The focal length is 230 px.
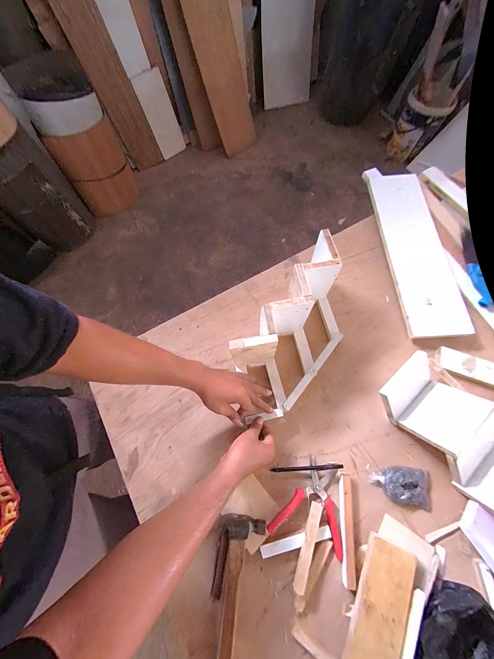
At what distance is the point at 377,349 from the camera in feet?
1.982

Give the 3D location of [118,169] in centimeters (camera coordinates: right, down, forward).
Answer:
(-79.4, -99.0, 144.5)

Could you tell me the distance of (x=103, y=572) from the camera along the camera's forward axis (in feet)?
0.924

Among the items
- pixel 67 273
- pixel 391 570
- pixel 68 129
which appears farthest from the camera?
pixel 67 273

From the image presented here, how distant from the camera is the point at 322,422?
0.547m

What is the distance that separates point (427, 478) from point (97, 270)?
1801mm

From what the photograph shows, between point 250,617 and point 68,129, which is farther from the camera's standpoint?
point 68,129

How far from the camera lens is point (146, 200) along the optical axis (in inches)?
64.79

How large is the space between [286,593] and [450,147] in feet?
8.386

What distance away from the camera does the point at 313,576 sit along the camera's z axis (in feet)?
1.436

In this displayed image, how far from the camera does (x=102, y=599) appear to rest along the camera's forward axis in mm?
260

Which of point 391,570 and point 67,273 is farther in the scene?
point 67,273

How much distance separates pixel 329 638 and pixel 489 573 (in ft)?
1.034

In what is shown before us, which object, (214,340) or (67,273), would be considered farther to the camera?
(67,273)

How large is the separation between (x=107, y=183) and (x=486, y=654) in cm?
221.5

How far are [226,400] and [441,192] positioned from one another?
90.8 centimetres

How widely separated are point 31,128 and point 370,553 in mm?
2033

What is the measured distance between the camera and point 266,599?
44.3 centimetres

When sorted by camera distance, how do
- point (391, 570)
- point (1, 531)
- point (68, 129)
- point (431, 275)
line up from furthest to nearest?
point (68, 129), point (431, 275), point (391, 570), point (1, 531)

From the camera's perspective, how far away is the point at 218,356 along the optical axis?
59.9 cm

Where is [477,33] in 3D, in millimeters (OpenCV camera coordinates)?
(1195, -1530, 1208)

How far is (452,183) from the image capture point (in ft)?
2.455

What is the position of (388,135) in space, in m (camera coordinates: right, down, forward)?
(0.980, -1.346, 1.617)
